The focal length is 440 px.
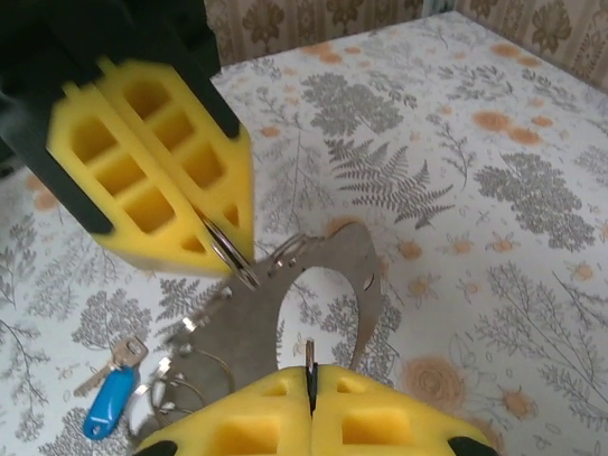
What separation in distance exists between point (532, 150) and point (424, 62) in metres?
0.215

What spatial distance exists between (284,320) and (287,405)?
26.2cm

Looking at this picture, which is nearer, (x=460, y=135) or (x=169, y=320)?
(x=169, y=320)

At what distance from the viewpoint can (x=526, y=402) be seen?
0.281m

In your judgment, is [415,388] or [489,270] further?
[489,270]

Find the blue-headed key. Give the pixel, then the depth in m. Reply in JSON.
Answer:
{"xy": [109, 393], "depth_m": 0.292}

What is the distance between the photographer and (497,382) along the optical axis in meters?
0.291

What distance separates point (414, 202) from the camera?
0.410 meters

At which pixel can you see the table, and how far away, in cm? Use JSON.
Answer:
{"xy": [526, 211], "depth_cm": 39.4}

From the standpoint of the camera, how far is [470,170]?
17.15 inches

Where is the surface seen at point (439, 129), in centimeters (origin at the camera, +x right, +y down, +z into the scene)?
(15.1, -11.0, 48.6)

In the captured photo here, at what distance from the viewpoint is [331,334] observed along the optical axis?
322mm

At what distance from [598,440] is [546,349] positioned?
0.061 metres

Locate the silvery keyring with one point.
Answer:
[264,296]

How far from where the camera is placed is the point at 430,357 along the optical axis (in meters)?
0.306

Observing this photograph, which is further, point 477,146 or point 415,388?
point 477,146

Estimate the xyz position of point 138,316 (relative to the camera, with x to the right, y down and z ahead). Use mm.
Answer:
(-129, 69, 341)

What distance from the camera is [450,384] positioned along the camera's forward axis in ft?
0.958

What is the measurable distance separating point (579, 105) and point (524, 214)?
0.211 meters

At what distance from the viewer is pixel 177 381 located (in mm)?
119
